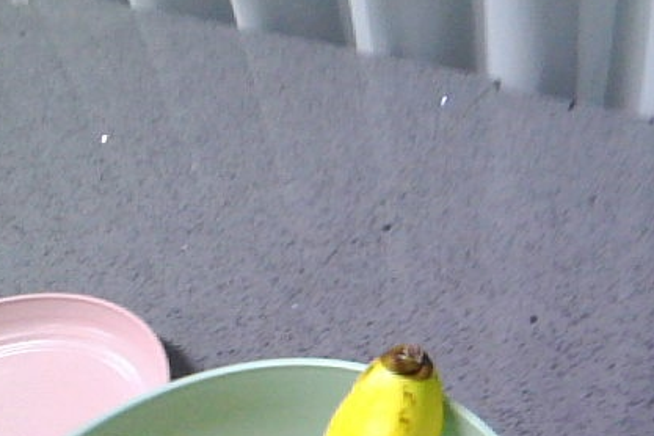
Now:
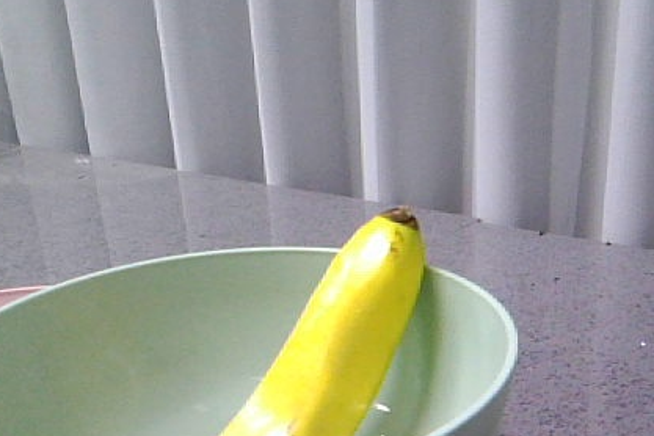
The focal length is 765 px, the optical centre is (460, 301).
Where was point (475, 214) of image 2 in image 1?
[491, 71]
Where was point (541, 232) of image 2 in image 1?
[571, 104]
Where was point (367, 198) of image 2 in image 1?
[361, 47]
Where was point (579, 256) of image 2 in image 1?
[618, 148]
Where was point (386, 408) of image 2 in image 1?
out of view
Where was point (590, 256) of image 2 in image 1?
[632, 148]
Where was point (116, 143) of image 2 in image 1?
out of view
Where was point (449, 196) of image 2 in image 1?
[458, 44]
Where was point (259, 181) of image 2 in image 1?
[228, 20]
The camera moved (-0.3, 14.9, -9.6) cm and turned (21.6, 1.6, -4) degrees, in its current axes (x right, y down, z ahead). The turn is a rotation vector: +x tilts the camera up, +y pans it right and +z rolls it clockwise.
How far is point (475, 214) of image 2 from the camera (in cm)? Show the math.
In image 1: (491, 71)
Lens distortion: small
With the camera's turn undone = (491, 71) rotated by (-21.6, -1.6, 4) degrees = (474, 368)
Shift in y = 368 - 214 = 154 px
Pixels from centre = 368 - 301 = 67 px
Depth = (focal length · move down - pixels from centre · move ahead) / shift = (765 · 14.9 - 67 · (-9.6)) / 154 = (11398.5 - (-643.2)) / 154 = 12041.7 / 154 = 78.2 cm
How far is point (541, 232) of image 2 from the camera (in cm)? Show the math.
In image 1: (571, 104)
Lens distortion: small
With the camera's turn undone = (571, 104) rotated by (-21.6, -1.6, 4) degrees = (550, 404)
Shift in y = 404 - 232 = 172 px
Pixels from centre = 404 - 301 = 103 px
Depth = (focal length · move down - pixels from centre · move ahead) / shift = (765 · 14.9 - 103 · (-9.6)) / 172 = (11398.5 - (-988.8)) / 172 = 12387.3 / 172 = 72.0 cm
